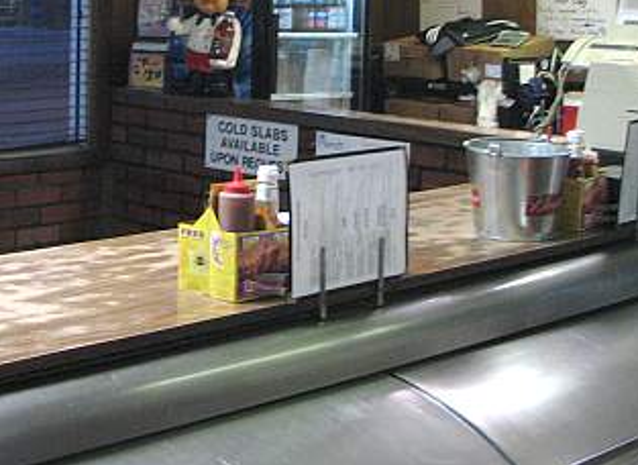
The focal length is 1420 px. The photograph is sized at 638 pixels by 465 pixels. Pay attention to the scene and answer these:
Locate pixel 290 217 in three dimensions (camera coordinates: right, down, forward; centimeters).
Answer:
(-4, -2, 222)

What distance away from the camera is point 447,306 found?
2.50 m

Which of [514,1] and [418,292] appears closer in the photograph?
[418,292]

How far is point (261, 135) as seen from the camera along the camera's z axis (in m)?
5.58

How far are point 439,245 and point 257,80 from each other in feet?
10.7

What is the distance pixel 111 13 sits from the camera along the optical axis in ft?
20.2

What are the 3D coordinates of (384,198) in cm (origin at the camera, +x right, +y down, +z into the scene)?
(11, -6, 236)

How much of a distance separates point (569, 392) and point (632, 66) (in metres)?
1.18

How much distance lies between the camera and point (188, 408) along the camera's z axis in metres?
2.03

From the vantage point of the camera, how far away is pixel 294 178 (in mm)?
2179

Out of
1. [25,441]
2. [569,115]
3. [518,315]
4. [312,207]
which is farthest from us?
[569,115]

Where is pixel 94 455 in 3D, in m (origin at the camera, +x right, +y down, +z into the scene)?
(-0.30, 0.30, 1.92)

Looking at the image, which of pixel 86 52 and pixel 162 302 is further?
pixel 86 52

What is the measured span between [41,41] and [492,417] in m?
4.10

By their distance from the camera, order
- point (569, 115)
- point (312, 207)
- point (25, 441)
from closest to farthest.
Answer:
1. point (25, 441)
2. point (312, 207)
3. point (569, 115)

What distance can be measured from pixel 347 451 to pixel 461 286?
58 centimetres

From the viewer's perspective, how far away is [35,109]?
6041 mm

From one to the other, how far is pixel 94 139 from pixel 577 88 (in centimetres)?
217

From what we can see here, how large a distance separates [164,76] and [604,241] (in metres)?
3.32

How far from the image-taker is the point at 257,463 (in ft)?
6.68

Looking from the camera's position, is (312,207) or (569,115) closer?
(312,207)

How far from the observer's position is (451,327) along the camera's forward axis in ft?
8.14

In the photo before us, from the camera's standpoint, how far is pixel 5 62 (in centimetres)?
589
